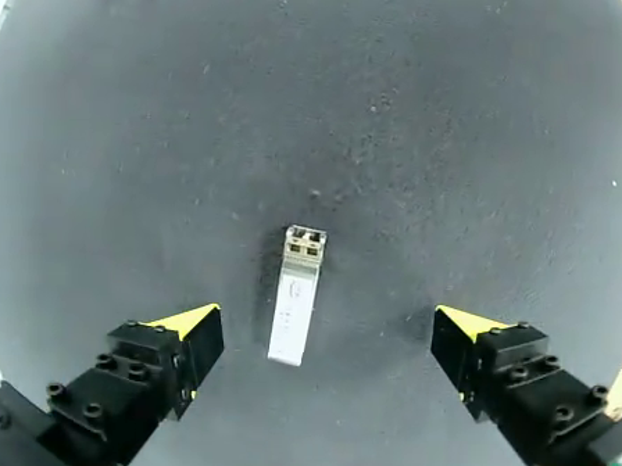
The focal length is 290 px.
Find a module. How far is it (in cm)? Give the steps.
Location: (295, 293)
Edges: (277, 292), (314, 298)
Span in the image = √((314 - 277)² + (298 - 292)²) = 37 px
Real span ≈ 1.3 cm
Depth = focal length × real span / span in the image = 290 × 1.3 / 37 = 10.2 cm
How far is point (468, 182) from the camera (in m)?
0.103
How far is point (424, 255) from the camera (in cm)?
10.3
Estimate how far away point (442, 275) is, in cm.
10.3
